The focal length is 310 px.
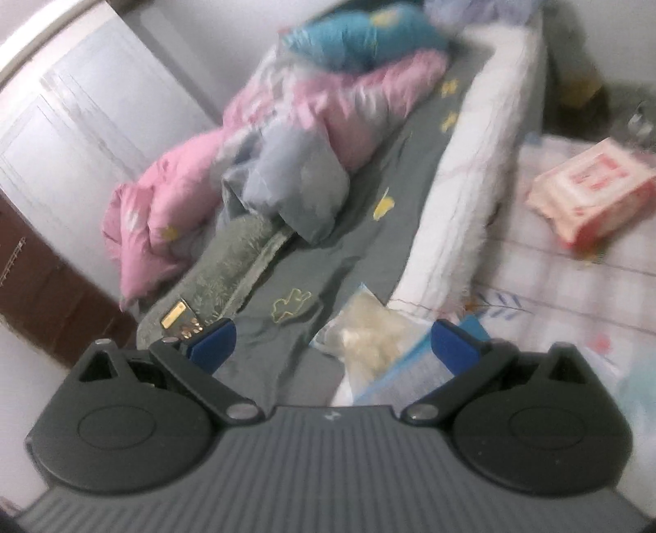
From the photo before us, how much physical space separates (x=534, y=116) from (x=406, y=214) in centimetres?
39.2

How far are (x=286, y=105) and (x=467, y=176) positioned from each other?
627 mm

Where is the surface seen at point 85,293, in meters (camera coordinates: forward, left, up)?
(2.085, 2.246, -0.371)

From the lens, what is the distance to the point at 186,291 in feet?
1.966

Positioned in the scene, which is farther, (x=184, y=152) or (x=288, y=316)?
(x=184, y=152)

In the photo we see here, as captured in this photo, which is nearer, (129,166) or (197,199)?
(197,199)

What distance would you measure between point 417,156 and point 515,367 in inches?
21.55

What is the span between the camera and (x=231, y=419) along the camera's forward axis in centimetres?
5.3

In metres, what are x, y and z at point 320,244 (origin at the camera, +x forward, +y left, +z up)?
(0.563, 0.024, 0.015)

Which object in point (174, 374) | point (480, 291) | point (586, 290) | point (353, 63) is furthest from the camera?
point (353, 63)

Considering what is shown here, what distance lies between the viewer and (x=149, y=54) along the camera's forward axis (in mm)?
2062

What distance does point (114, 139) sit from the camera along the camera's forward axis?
205.9 centimetres

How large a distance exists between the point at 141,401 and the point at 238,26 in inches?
125.58

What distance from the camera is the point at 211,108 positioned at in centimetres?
285.9

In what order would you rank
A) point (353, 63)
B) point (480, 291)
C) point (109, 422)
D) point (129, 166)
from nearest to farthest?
point (109, 422), point (480, 291), point (353, 63), point (129, 166)

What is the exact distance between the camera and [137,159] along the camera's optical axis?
2252 millimetres

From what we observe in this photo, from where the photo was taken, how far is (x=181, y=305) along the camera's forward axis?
0.579 meters

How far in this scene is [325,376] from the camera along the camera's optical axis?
34.2 centimetres

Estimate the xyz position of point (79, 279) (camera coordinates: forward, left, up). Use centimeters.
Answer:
(203.4, 226.7, -23.4)

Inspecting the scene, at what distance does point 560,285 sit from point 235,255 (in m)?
0.563

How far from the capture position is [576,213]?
276 millimetres

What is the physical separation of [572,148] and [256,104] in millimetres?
887
